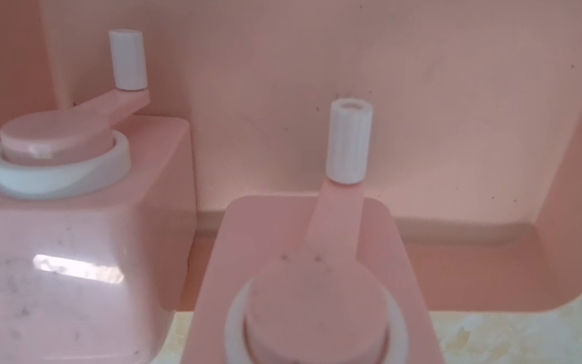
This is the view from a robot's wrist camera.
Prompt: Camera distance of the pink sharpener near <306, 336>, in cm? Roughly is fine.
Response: 6 centimeters.

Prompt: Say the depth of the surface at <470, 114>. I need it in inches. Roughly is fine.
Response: 7 inches.

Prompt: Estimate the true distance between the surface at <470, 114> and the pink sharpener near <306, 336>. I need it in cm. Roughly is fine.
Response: 15 centimeters.

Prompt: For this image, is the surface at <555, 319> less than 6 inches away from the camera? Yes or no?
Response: No.

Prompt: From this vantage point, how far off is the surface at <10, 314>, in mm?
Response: 106 millimeters.

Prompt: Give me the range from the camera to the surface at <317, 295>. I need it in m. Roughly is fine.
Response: 0.07 meters.

